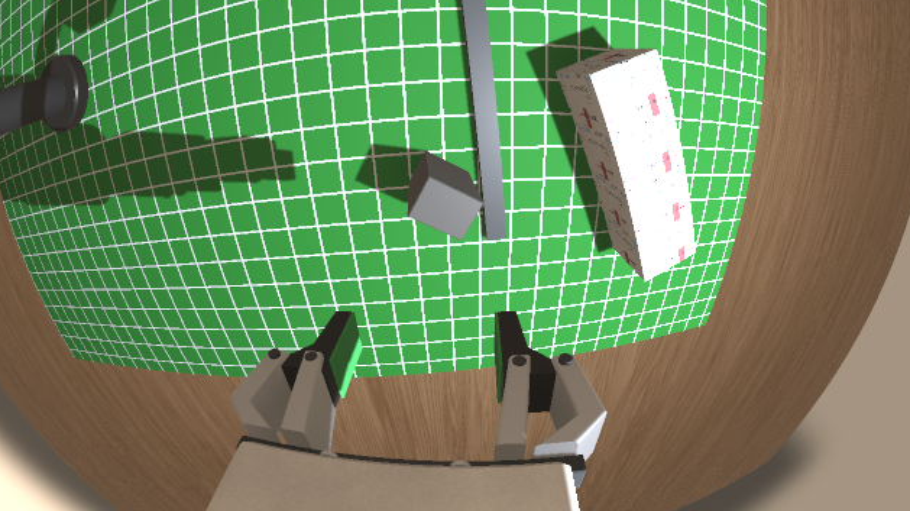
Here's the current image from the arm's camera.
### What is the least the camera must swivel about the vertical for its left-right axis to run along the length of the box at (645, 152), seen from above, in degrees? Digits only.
64

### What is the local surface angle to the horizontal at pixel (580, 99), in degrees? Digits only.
90

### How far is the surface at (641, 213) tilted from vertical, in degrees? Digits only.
90

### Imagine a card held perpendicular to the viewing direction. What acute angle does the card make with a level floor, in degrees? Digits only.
30

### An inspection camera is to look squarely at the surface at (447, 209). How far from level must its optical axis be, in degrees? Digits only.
90

